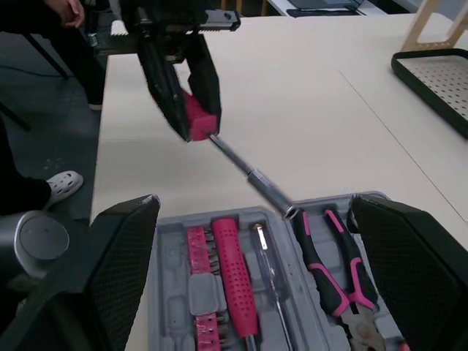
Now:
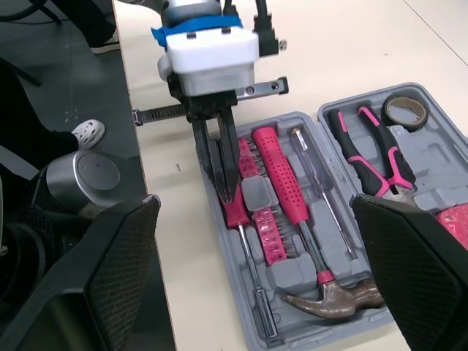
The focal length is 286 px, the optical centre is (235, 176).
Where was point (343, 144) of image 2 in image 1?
[304, 247]
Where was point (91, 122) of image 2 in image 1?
[69, 173]
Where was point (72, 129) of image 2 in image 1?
[48, 177]
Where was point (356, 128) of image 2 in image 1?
[320, 231]
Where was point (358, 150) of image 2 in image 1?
[320, 257]
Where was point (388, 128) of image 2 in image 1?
[352, 235]
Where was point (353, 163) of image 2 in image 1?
[313, 271]
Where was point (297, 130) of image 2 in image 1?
[259, 226]
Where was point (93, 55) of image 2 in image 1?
[90, 110]
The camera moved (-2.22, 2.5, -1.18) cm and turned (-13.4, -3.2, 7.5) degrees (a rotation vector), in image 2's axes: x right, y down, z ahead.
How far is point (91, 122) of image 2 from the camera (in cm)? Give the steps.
Same point in image 1: (69, 173)
Lens distortion: small
Without the rotation = (69, 173) rotated by (13.4, 3.2, -7.5) degrees = (83, 127)
Parallax in x = 83 - 91 = -8 px, too small to triangulate
Estimated depth: about 110.6 cm
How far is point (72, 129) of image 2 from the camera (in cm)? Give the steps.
Same point in image 1: (48, 177)
Lens distortion: small
Without the rotation = (48, 177) rotated by (13.4, 3.2, -7.5) degrees = (65, 134)
Parallax in x = 65 - 72 = -7 px, too small to triangulate
Estimated depth: about 116.1 cm
